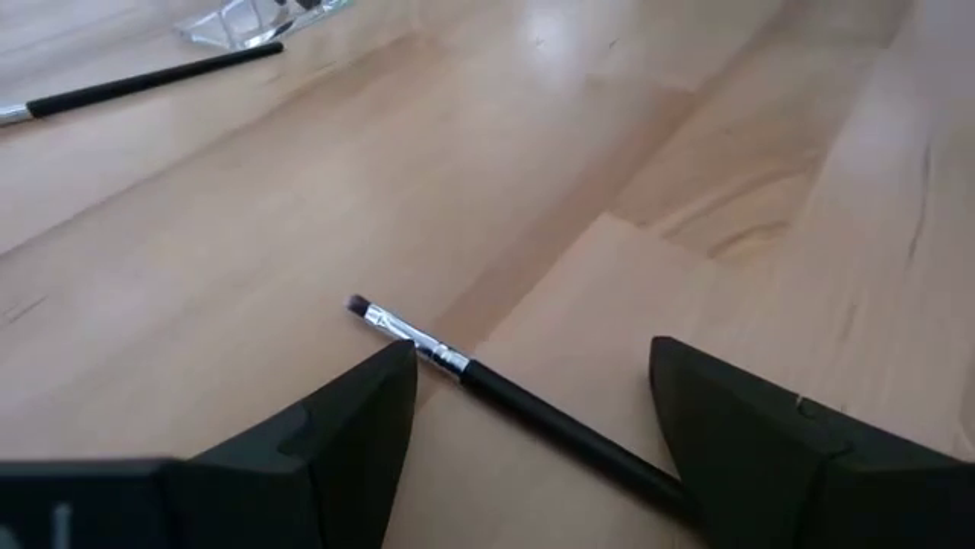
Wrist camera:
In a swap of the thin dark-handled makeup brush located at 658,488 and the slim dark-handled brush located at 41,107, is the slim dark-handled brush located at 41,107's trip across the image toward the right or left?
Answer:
Right
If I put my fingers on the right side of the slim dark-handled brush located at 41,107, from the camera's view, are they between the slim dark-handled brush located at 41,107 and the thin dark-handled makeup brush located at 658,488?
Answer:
Yes
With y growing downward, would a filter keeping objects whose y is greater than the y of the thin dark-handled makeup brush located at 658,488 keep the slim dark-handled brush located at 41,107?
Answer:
No
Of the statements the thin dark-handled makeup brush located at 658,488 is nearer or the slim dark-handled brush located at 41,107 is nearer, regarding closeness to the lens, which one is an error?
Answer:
The slim dark-handled brush is nearer
